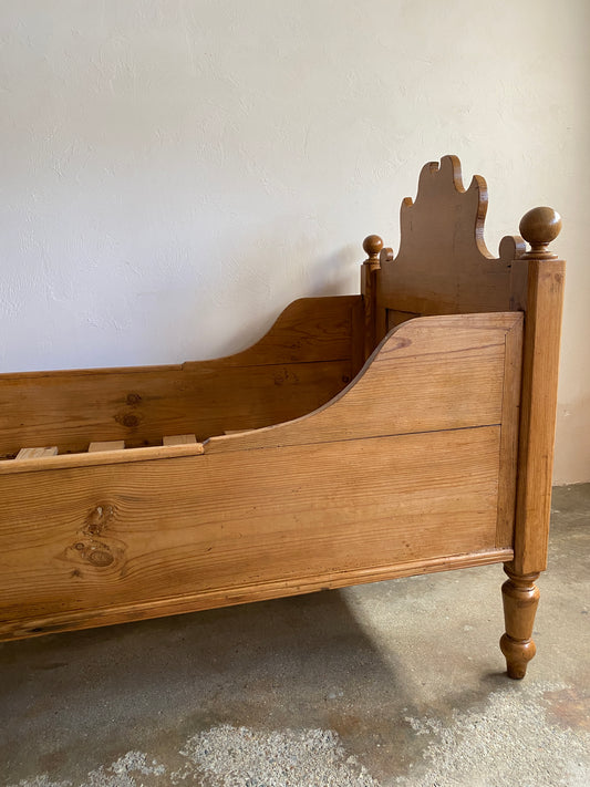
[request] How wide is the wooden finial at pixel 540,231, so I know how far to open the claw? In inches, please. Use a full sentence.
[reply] The physical width of the wooden finial at pixel 540,231 comes out to 2.7in.
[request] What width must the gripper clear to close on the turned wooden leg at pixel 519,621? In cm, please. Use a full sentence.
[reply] The turned wooden leg at pixel 519,621 has a width of 5.9cm.
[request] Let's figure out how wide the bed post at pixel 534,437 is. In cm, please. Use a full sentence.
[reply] The real-world width of the bed post at pixel 534,437 is close to 6.3cm.
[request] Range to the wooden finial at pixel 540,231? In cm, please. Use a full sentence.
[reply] Relative to the camera, the wooden finial at pixel 540,231 sits at a depth of 163.9cm.
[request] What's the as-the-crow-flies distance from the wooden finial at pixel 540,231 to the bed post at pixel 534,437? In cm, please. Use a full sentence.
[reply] A straight line from the wooden finial at pixel 540,231 to the bed post at pixel 534,437 would be 38.2cm long.
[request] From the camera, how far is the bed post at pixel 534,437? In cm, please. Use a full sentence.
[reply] The distance from the camera to the bed post at pixel 534,437 is 173.0cm.
